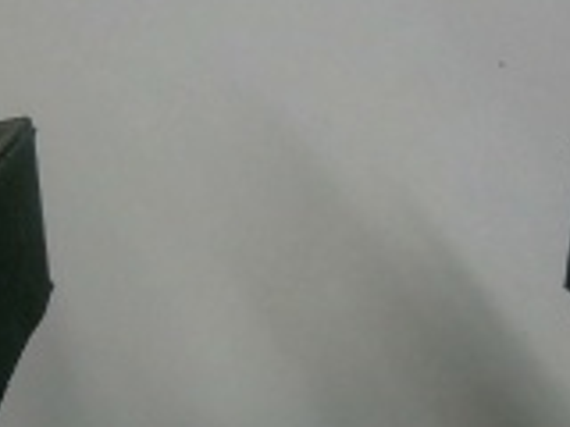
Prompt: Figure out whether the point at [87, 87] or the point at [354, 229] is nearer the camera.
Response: point at [354, 229]

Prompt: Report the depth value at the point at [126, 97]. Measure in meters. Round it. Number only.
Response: 0.16

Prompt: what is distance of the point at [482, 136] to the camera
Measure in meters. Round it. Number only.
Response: 0.15

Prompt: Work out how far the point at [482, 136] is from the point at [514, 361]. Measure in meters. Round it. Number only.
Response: 0.04

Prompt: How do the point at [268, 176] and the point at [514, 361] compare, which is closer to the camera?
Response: point at [514, 361]

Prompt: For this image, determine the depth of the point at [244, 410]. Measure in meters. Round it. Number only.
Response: 0.13

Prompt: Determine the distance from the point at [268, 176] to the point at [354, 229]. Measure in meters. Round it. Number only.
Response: 0.02

